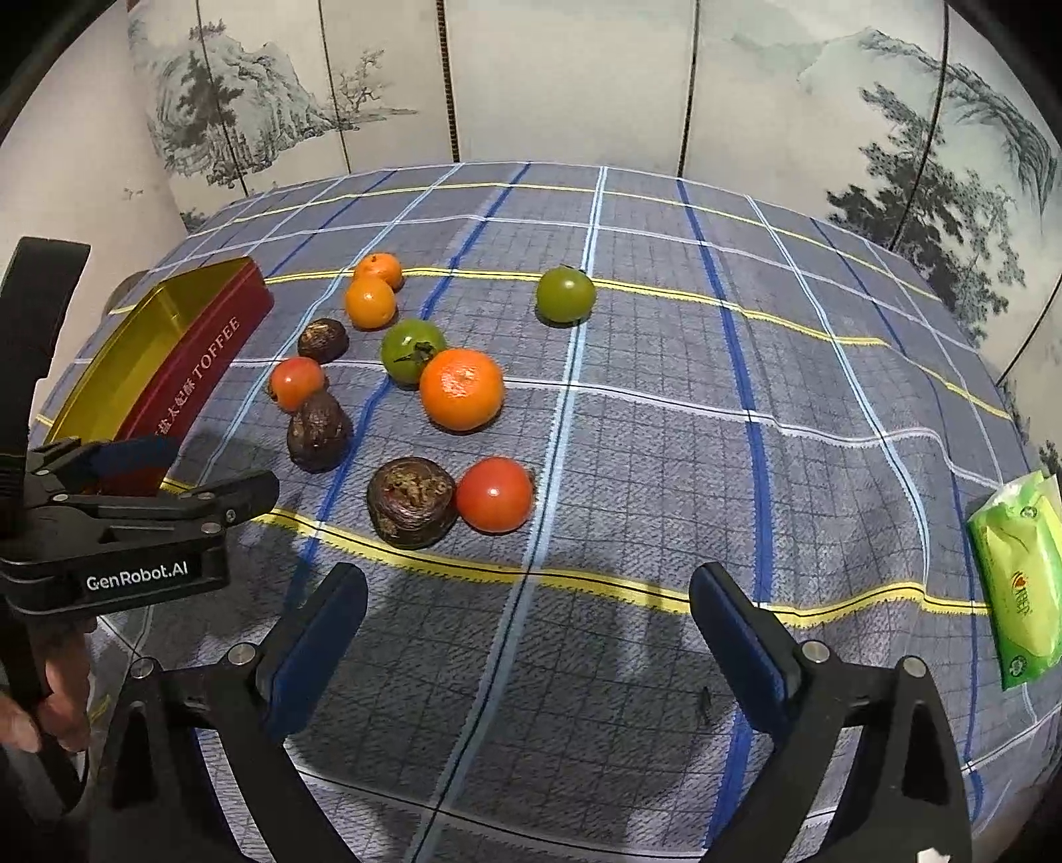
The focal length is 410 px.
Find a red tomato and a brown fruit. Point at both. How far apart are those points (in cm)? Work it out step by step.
Red tomato: pixel (494, 495), depth: about 15.9 cm
Brown fruit: pixel (412, 500), depth: about 15.9 cm
Offset in the image plane: about 3.3 cm
Depth offset = 15.9 - 15.9 = 0.0 cm
Straight-line distance = sqrt(offset in the image plane^2 + depth offset^2) = sqrt(3.3^2 + 0.0^2) = 3.3 cm
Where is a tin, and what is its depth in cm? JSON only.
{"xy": [193, 358], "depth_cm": 21.3}
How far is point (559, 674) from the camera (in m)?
0.139
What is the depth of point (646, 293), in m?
0.275
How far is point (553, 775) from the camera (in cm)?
11.7
